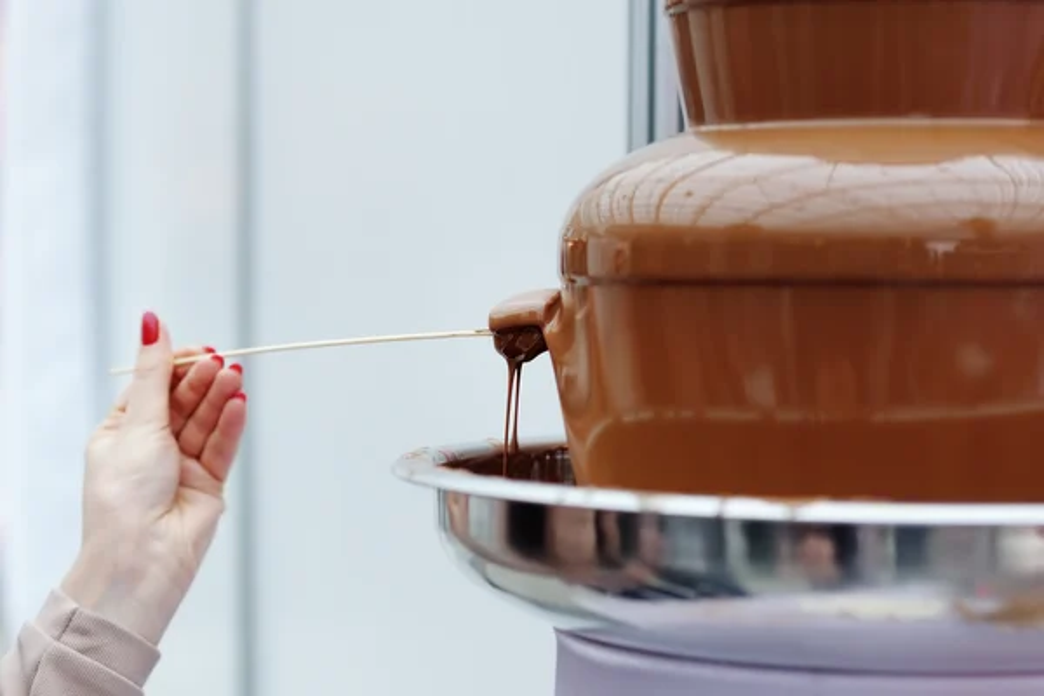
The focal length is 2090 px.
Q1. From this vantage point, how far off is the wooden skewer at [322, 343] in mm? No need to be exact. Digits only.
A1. 1247

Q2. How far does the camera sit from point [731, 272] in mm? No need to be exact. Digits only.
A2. 985

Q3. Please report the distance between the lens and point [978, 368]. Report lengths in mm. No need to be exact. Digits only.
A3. 972

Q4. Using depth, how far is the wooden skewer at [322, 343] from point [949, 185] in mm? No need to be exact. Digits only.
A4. 425

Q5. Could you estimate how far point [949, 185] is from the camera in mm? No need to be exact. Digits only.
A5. 977

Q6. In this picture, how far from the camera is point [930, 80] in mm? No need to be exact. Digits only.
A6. 1022

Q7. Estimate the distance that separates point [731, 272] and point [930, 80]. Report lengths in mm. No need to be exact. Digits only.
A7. 143

